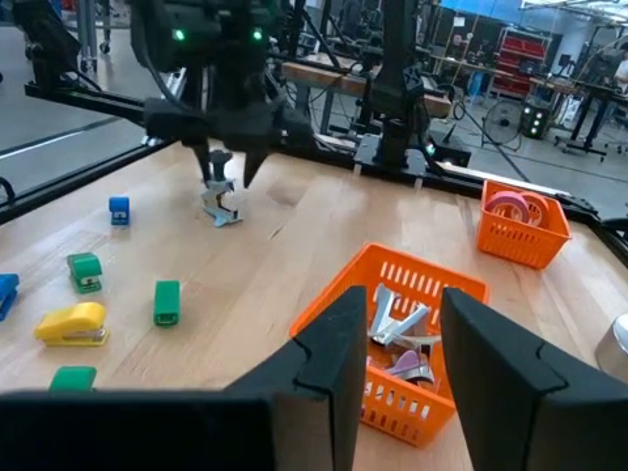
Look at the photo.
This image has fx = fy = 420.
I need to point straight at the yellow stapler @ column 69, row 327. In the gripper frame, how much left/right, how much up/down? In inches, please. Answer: To center the yellow stapler @ column 69, row 327 on the tool axis, the gripper moves 8.0 in left and 3.8 in down.
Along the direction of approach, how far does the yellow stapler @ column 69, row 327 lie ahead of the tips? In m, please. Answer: The axial distance from the jaws to the yellow stapler @ column 69, row 327 is 0.136 m.
